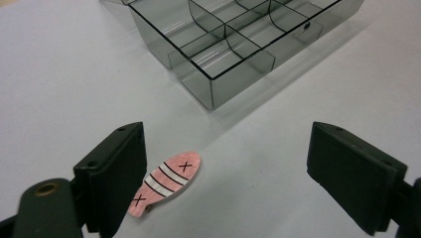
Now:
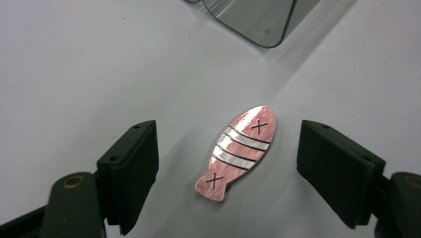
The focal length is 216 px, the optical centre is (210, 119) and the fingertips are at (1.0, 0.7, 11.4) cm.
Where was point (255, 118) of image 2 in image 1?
[184, 160]
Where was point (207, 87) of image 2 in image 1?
[159, 131]
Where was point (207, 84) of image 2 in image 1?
[160, 129]
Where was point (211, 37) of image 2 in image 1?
[175, 95]
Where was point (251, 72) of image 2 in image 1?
[195, 126]
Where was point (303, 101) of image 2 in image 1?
[226, 154]
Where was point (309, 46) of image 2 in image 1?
[243, 113]
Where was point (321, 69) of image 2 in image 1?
[247, 132]
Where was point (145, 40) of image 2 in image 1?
[128, 89]
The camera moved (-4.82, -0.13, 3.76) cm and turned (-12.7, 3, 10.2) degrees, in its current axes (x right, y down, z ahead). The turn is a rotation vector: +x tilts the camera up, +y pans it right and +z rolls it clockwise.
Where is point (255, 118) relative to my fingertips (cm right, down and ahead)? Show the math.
In image 1: (184, 160)
Lens distortion: small
With the camera's turn undone = (184, 160) rotated by (12.7, -3, -10.2) degrees = (176, 117)
Disparity in x = 176 - 255 = -79 px
Pixels from centre = 176 - 210 = -34 px
Depth = (focal length * move right - pixels from centre * move ahead) / disparity = (216 * (-4.82) - (-34) * 3.76) / (-79) = (-1041.12 - (-127.84)) / (-79) = -913.28 / (-79) = 11.6 cm
Right of the camera = (x - centre x) * depth / focal length = (255 - 210) * 11.6 / 216 = 2.4 cm
Down from the camera = (y - centre y) * depth / focal length = (118 - 119) * 11.6 / 216 = -0.1 cm
From the fingertips = (right, down, depth) - fingertips = (2.4, -0.1, 11.6) - (1.0, 0.7, 11.4) = (1.4, -0.8, 0.2) cm
Between the fingers? yes
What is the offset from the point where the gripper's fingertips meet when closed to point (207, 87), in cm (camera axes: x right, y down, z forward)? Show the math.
In image 1: (159, 131)
Lens distortion: small
With the camera's turn undone = (159, 131) rotated by (12.7, -3, -10.2) degrees = (145, 93)
Disparity in x = 145 - 207 = -62 px
Pixels from centre = 145 - 210 = -65 px
Depth = (focal length * move right - pixels from centre * move ahead) / disparity = (216 * (-4.82) - (-65) * 3.76) / (-62) = (-1041.12 - (-244.4)) / (-62) = -796.72 / (-62) = 12.9 cm
Right of the camera = (x - centre x) * depth / focal length = (207 - 210) * 12.9 / 216 = -0.2 cm
Down from the camera = (y - centre y) * depth / focal length = (87 - 119) * 12.9 / 216 = -1.9 cm
From the fingertips = (right, down, depth) - fingertips = (-0.2, -1.9, 12.9) - (1.0, 0.7, 11.4) = (-1.2, -2.6, 1.5) cm
Between the fingers? no
